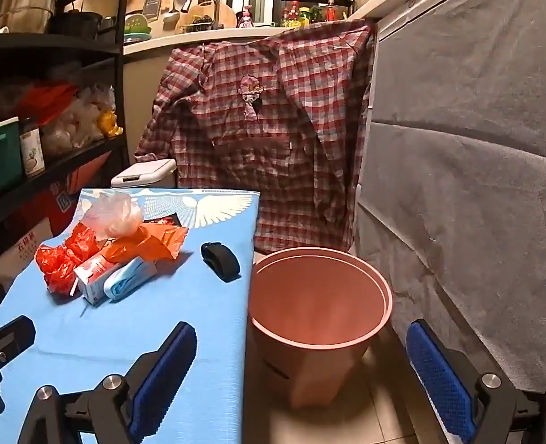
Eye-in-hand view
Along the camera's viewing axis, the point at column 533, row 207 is 0.154 m out.
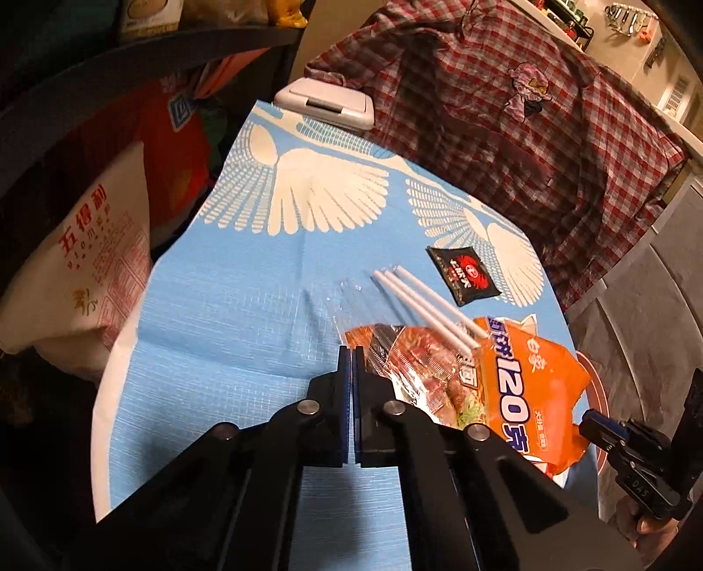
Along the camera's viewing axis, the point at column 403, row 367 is 0.146 m out.
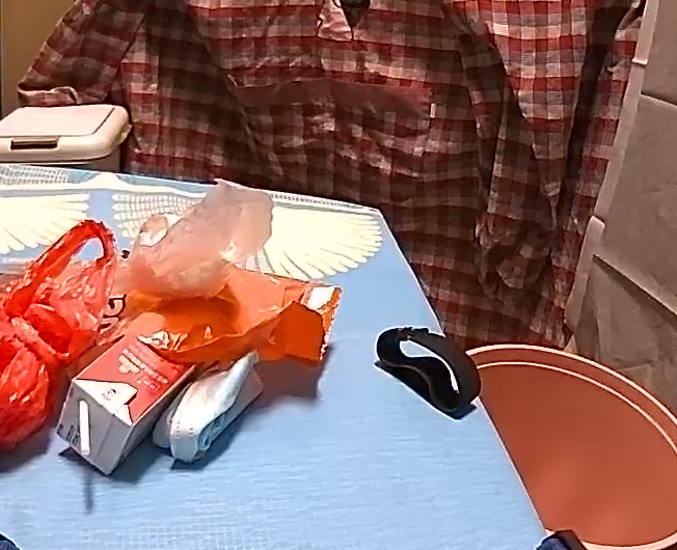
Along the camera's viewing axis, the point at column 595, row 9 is 0.660 m out.
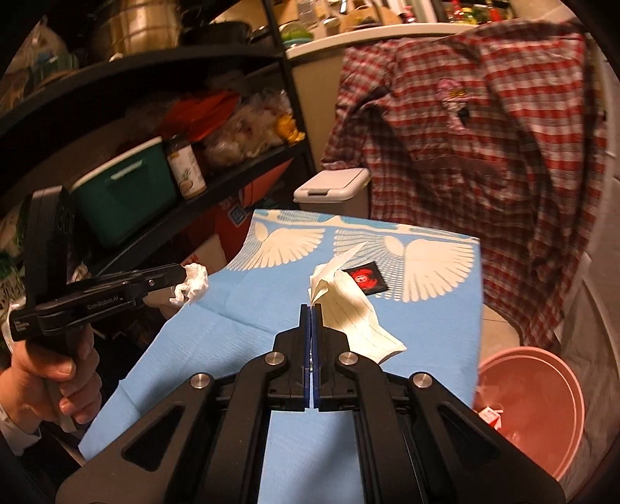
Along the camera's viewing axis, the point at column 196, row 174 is 0.477 m out.
